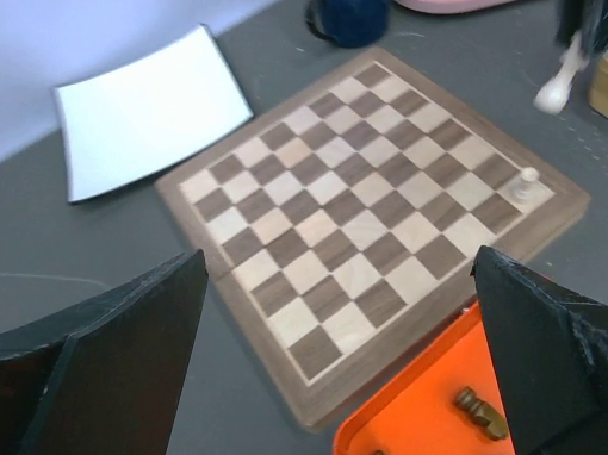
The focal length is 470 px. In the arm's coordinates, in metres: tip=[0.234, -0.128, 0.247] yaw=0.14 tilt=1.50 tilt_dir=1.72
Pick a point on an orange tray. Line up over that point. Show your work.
Orange tray: pixel (409, 421)
Where the gripper would land: (400, 414)
Gap right in the picture: about 0.005 m
Gap up in the picture: about -0.005 m
Picture right, in the arm's axes = (cos(yaw), sin(yaw)) = (cos(0.14), sin(0.14)) = (0.990, 0.140)
Picture up, in the arm's axes = (-sin(yaw), cos(yaw)) = (-0.140, 0.990)
Move = gap right * picture right + gap up * picture up = 0.005 * (0.990, 0.140) + (-0.005) * (-0.140, 0.990) = (0.006, -0.004) m
Goal = tip + move = (0.234, -0.128) + (0.006, -0.004) = (0.240, -0.132) m
Distance to move = sqrt(0.006^2 + (-0.004)^2) = 0.007 m
Lined up before the move (within 0.02 m)? 0.007 < 0.02, so yes
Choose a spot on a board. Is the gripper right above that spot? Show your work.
Board: pixel (341, 214)
Where the gripper would land: (400, 414)
Gap right in the picture: about -0.037 m
Gap up in the picture: about 0.159 m
Picture right, in the arm's axes = (cos(yaw), sin(yaw)) = (cos(0.14), sin(0.14)) = (0.990, 0.140)
Picture up, in the arm's axes = (-sin(yaw), cos(yaw)) = (-0.140, 0.990)
Move = gap right * picture right + gap up * picture up = -0.037 * (0.990, 0.140) + 0.159 * (-0.140, 0.990) = (-0.059, 0.152) m
Goal = tip + move = (0.234, -0.128) + (-0.059, 0.152) = (0.175, 0.024) m
Distance to move = sqrt((-0.059)^2 + 0.152^2) = 0.163 m
Lined up (within 0.02 m)? 0.163 >= 0.02, so no
